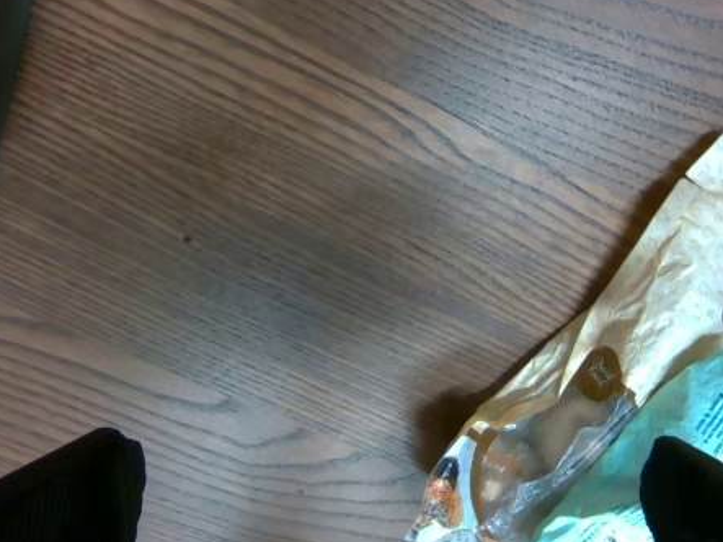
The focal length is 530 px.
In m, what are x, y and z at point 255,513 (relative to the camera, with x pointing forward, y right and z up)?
(0.278, -0.055, -0.127)

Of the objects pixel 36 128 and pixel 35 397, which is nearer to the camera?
pixel 36 128

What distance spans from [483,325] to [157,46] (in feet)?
0.599

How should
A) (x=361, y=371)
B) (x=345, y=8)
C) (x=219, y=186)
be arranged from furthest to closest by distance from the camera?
(x=361, y=371) > (x=219, y=186) > (x=345, y=8)

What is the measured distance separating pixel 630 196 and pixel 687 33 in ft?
0.222

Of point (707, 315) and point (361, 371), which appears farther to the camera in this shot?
point (361, 371)

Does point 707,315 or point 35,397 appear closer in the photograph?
point 707,315

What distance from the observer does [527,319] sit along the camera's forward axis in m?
0.242

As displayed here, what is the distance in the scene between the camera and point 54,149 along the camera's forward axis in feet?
0.751

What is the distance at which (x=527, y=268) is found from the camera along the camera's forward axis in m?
0.235

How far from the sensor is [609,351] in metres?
0.224

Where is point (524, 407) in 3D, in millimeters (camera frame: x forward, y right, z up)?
(241, 75, -63)

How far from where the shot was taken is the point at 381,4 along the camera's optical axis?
207 millimetres

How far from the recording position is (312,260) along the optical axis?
0.781 feet

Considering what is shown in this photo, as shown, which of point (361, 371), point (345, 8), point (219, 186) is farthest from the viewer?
point (361, 371)

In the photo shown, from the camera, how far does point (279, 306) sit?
0.245 metres

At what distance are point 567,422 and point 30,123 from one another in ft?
0.856

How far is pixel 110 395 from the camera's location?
0.860ft

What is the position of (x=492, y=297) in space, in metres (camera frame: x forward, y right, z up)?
(0.240, 0.060, -0.012)

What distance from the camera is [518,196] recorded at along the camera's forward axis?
0.226m

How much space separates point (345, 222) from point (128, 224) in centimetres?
9.5

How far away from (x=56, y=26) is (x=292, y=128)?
3.96 inches

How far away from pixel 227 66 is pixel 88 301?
0.124m
